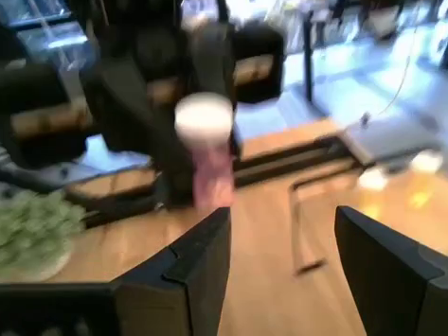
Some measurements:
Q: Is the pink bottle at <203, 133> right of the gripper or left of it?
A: It's left for the pink bottle at <203, 133>.
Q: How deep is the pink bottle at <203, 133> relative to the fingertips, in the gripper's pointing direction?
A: Still 4.7 centimeters.
